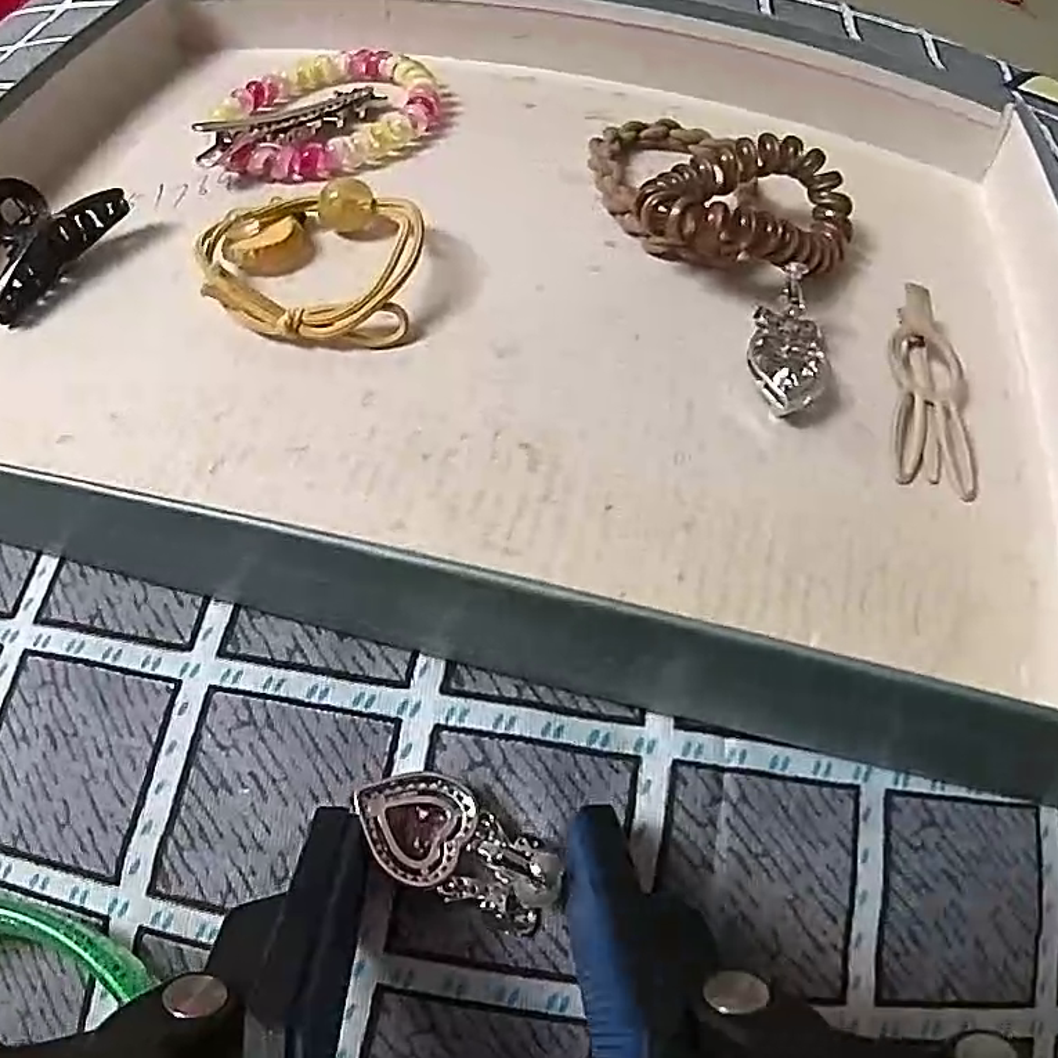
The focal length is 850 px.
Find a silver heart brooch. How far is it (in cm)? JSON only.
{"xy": [455, 849], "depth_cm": 12.4}
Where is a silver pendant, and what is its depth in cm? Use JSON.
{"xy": [790, 365], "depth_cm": 16.2}
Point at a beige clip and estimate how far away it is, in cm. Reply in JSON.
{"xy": [932, 407], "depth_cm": 16.4}
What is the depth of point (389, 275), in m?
0.163
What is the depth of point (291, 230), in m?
0.176
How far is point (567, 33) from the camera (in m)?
0.216
